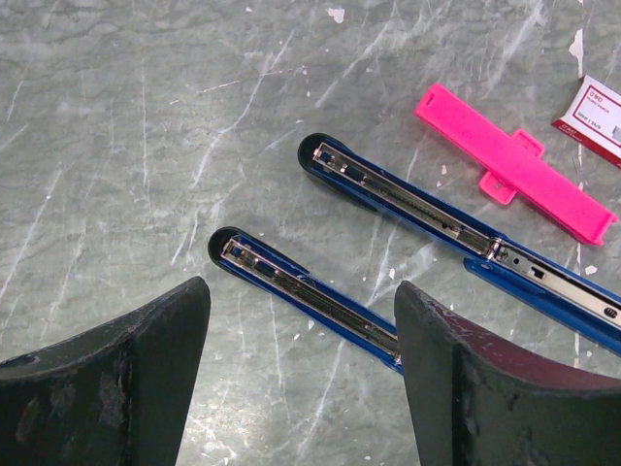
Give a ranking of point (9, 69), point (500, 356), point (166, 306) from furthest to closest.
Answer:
point (9, 69) > point (166, 306) > point (500, 356)

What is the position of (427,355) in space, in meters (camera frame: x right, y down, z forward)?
(0.029, 0.031, 0.104)

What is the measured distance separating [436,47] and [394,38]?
0.101 ft

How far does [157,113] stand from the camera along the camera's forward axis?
297 millimetres

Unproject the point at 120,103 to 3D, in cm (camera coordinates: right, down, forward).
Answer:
(-13.4, -9.2, 29.7)

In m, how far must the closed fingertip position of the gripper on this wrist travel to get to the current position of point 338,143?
0.147

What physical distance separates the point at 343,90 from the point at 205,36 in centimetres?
10.6

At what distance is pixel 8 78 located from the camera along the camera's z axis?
29.7 cm

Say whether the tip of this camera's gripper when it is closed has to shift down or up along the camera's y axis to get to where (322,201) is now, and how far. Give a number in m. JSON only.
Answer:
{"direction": "up", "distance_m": 0.041}

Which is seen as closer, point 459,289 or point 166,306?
point 166,306

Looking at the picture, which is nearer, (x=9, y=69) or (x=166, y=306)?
(x=166, y=306)

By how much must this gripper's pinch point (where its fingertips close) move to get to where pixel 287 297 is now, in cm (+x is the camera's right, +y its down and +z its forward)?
(-1.2, 2.4, 12.8)

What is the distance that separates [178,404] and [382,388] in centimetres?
20.5

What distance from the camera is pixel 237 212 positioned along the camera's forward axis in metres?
0.296

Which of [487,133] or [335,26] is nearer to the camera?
[487,133]

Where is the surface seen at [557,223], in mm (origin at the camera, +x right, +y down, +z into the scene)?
(178, -7, 297)

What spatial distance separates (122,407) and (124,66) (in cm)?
27.9

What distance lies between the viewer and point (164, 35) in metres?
0.299

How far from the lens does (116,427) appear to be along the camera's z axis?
0.082m

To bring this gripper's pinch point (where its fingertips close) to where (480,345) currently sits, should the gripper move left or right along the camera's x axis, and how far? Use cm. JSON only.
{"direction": "right", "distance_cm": 3.9}

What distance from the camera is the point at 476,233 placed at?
0.896ft

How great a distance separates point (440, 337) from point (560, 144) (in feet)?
0.888

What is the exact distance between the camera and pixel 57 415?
63 millimetres

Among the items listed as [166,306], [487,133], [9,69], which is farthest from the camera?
[9,69]

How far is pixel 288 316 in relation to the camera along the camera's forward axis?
0.962ft

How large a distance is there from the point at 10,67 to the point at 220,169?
0.545 feet

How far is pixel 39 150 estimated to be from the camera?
296 mm
